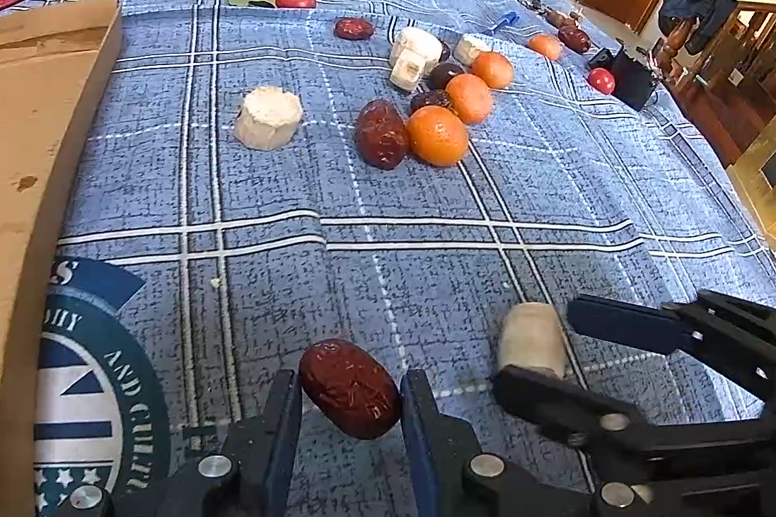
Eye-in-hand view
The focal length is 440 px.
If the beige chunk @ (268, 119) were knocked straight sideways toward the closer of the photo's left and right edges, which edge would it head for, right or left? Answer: left
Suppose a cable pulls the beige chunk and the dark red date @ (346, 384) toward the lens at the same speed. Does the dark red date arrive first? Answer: yes
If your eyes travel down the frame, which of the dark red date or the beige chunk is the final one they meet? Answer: the dark red date
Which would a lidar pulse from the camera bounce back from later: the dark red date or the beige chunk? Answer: the beige chunk
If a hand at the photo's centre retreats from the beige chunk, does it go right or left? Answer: right
